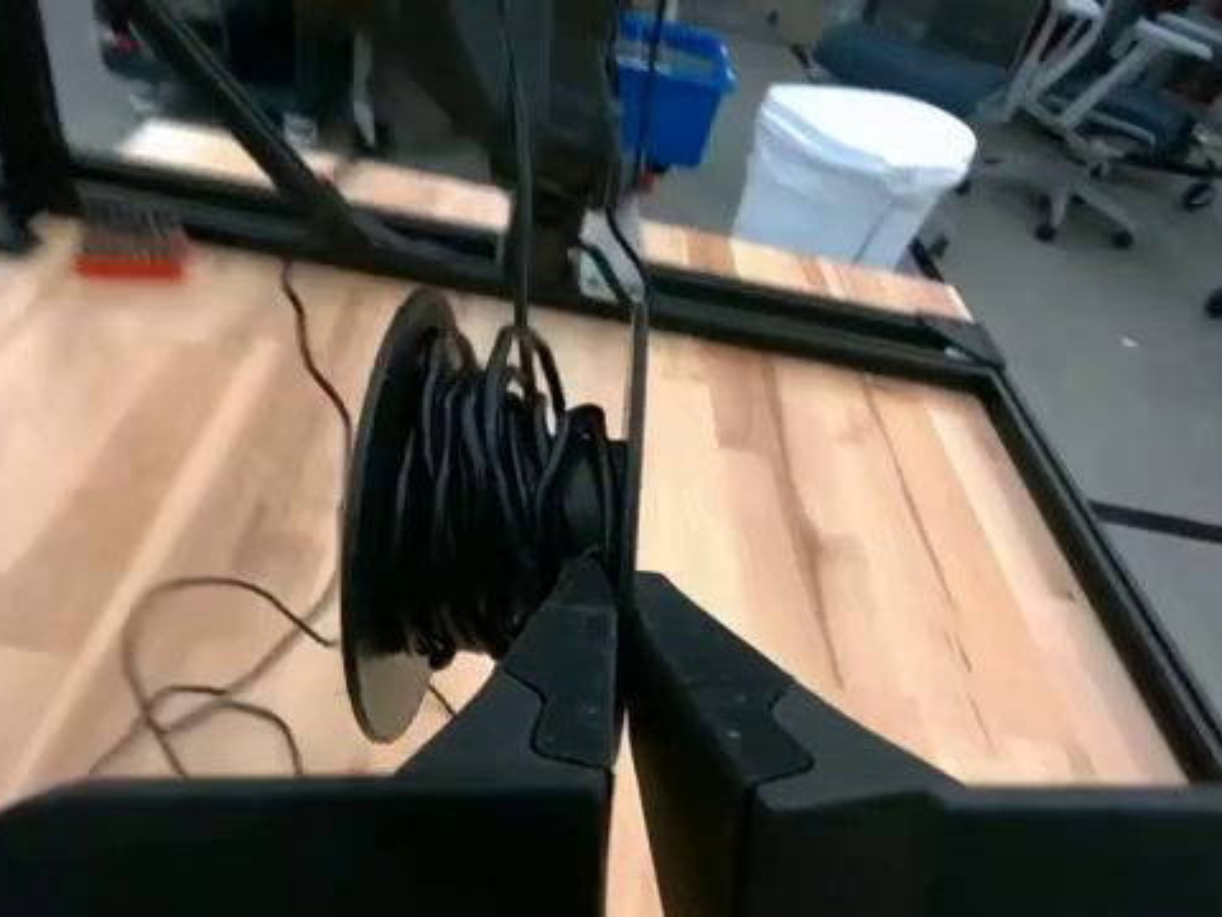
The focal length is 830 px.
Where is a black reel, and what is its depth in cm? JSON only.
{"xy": [490, 467], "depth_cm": 12.5}
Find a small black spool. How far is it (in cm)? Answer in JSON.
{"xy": [393, 589], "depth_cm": 12.7}
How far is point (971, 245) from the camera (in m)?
2.81
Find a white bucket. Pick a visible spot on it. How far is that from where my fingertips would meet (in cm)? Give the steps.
Where the fingertips would meet: pixel (621, 602), depth ≈ 10.9 cm
White bucket: pixel (861, 154), depth ≈ 152.6 cm
Ahead = object depth − fingertip depth = 152.6 − 10.9 = 141.7 cm
Right of the fingertips ≈ 58.6 cm
Down from the fingertips ≈ -59.1 cm
Distance = √(ahead² + right² + down²) = √(141.7² + 58.6² + (-59.1)²) = 164.3 cm
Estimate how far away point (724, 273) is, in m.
0.71
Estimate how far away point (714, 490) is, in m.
0.51
